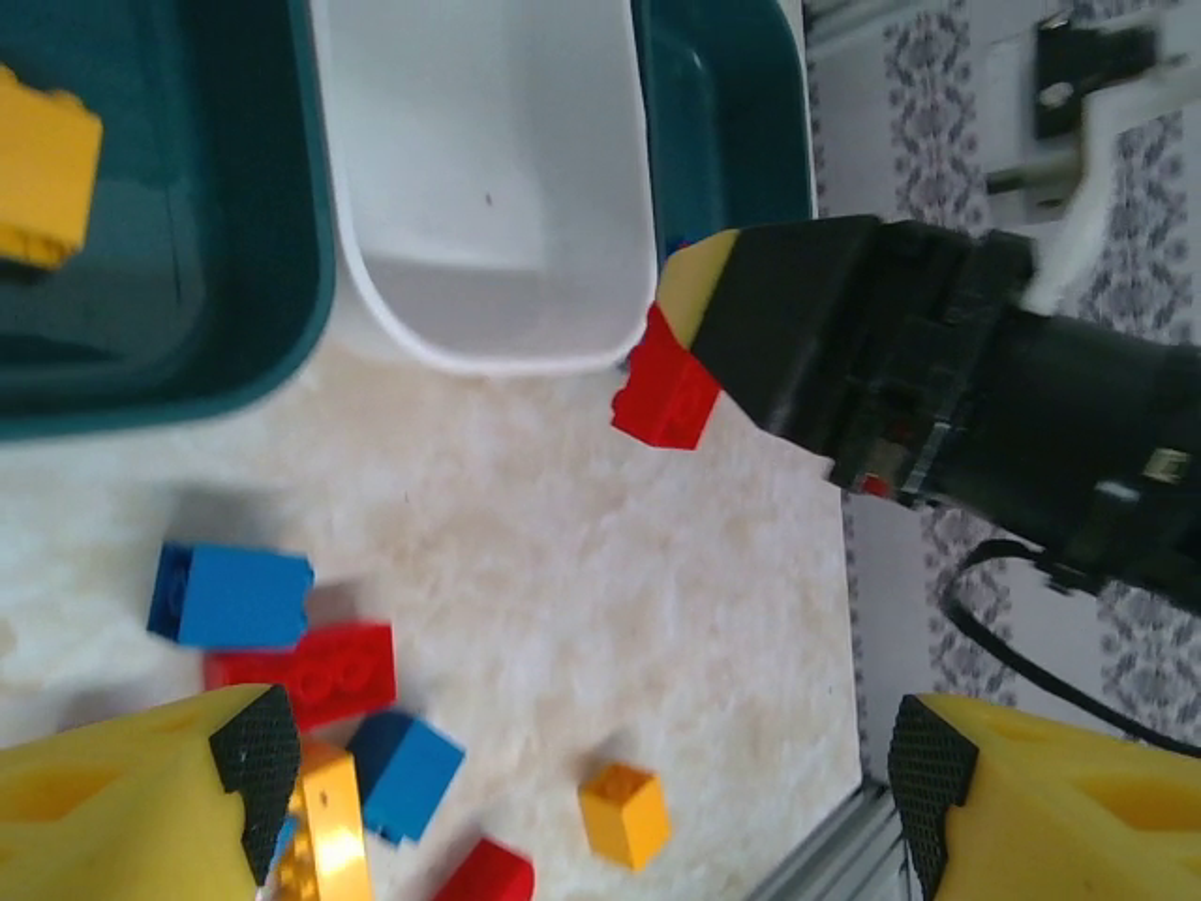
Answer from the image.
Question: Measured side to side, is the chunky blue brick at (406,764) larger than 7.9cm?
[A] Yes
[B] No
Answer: B

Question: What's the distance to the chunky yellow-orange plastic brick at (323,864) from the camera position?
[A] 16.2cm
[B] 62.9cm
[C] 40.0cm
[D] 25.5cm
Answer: D

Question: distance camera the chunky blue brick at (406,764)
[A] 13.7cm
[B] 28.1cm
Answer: B

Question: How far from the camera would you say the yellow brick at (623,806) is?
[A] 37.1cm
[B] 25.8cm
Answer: A

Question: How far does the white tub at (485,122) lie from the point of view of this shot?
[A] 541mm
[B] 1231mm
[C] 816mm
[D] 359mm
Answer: D

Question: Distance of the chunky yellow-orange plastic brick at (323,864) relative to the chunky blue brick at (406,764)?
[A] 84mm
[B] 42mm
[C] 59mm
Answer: B

